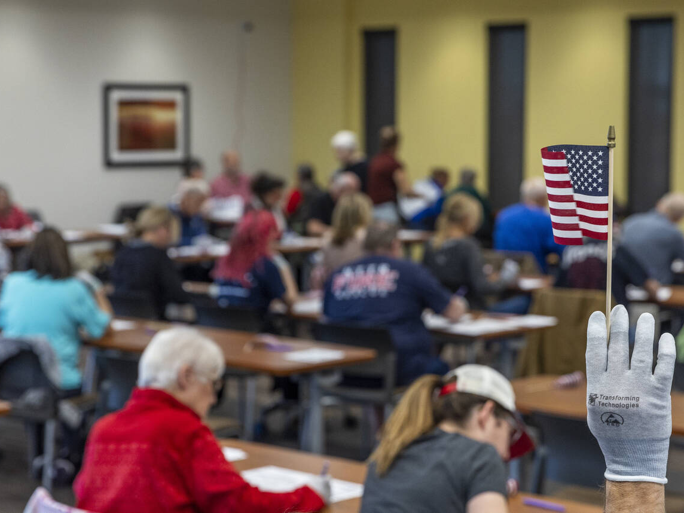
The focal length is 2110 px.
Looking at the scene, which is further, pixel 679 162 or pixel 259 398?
pixel 679 162

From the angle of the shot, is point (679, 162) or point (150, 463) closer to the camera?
point (150, 463)

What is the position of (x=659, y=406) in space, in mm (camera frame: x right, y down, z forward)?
(337, 159, 2240)

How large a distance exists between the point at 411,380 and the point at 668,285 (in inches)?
209

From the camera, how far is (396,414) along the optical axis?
16.7 feet

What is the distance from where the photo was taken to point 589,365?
7.31 ft

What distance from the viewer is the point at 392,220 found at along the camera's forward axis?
67.0ft

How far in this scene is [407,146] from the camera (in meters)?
27.6

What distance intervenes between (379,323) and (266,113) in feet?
61.2

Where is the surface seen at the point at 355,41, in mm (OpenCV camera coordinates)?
(181, -2892, 28444)

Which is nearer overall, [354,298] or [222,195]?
[354,298]

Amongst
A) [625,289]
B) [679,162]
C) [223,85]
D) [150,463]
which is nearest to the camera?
[150,463]

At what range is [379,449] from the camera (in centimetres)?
495

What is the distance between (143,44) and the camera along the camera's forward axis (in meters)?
26.6

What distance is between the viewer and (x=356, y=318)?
10.7m

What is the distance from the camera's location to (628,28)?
24172mm

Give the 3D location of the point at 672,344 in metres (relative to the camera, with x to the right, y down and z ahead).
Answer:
(0.35, 0.09, 2.23)

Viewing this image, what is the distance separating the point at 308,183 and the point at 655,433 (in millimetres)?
22689

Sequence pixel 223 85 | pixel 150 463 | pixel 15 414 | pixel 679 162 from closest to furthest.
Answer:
1. pixel 150 463
2. pixel 15 414
3. pixel 679 162
4. pixel 223 85

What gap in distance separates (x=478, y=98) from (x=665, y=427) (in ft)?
79.7

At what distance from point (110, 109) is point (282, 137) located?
4.16 m

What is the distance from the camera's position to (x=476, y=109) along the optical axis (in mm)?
26486

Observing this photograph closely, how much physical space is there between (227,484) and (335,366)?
4263mm
